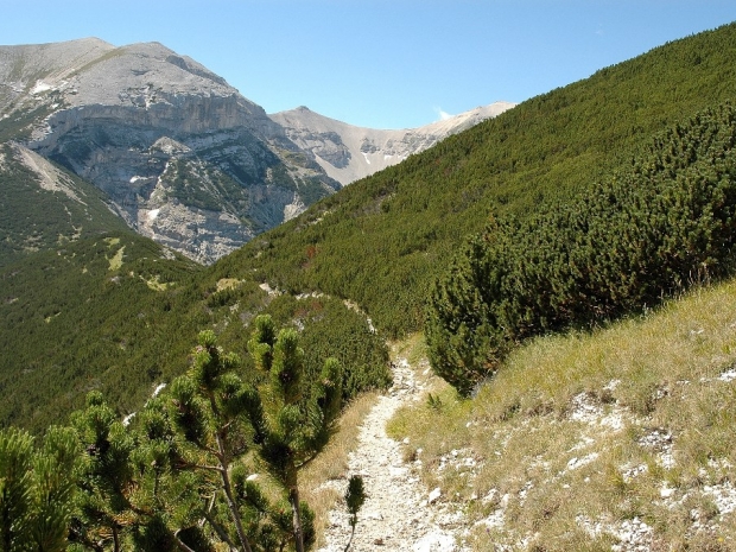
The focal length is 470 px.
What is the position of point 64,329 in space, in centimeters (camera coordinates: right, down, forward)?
(-2733, 481, 4311)

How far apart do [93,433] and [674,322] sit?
5580 millimetres

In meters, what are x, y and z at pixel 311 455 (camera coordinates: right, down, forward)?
(-0.35, 1.13, 2.98)

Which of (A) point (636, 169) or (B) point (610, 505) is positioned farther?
(A) point (636, 169)

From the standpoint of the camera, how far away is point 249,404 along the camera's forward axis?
283cm

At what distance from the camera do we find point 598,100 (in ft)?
96.0

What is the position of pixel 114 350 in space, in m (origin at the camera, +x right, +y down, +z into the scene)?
(-16.46, 4.86, 31.01)

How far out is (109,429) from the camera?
98.3 inches

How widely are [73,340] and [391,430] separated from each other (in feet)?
128

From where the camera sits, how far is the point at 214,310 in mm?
25836

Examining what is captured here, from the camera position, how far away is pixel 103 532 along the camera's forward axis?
2726mm

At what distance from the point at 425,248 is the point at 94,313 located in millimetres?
35051

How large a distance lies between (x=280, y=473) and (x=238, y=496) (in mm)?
944

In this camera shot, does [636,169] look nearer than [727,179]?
No

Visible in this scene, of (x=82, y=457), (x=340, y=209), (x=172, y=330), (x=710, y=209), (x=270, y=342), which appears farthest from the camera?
(x=340, y=209)

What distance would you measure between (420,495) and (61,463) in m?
4.99

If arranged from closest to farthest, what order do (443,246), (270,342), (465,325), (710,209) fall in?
1. (270,342)
2. (710,209)
3. (465,325)
4. (443,246)

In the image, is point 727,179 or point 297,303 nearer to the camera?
point 727,179

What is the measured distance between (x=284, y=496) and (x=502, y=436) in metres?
3.27

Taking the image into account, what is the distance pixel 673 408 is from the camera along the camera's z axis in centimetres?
398

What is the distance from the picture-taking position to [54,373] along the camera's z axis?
3375 centimetres

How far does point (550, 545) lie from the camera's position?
3.55 metres

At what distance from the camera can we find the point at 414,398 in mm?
10450
